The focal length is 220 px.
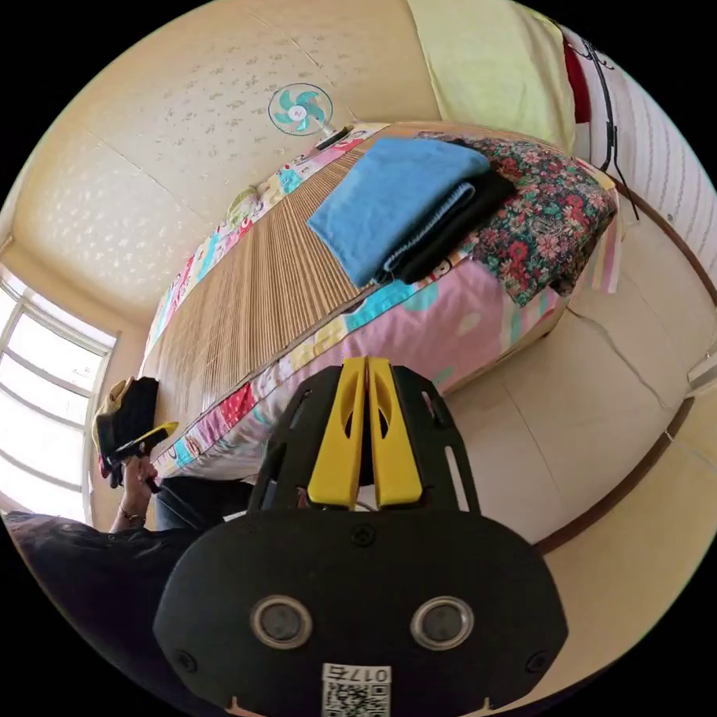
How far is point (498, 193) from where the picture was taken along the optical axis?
24.2cm

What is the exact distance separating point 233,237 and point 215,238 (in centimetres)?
49.1

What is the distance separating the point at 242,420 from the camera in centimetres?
45.0

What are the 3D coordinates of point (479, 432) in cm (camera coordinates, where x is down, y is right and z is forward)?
(31.0, 50.7, 81.1)

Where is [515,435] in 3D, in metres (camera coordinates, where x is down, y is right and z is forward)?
(0.315, 0.646, 0.735)

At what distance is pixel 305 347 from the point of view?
40.8 centimetres

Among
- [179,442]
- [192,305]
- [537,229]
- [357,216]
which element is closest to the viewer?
[537,229]

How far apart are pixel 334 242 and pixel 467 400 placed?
81.2 cm

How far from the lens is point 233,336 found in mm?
570

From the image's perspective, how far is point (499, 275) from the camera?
11.31 inches

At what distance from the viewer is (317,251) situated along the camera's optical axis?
1.659 ft

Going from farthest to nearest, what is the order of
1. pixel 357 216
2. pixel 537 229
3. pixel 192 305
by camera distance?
pixel 192 305
pixel 357 216
pixel 537 229

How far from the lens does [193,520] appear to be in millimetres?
532

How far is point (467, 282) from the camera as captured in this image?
32.2 cm

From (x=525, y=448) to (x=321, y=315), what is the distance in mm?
918

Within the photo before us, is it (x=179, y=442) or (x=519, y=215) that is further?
(x=179, y=442)

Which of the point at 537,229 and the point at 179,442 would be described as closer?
the point at 537,229

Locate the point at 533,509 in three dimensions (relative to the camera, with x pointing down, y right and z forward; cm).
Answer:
(61.0, 71.0, 58.8)

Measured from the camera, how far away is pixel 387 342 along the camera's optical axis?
368 mm

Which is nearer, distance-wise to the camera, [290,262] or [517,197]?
[517,197]

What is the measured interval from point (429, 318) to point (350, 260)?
0.171m

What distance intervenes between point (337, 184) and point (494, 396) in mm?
1034

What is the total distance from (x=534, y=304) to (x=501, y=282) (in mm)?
148
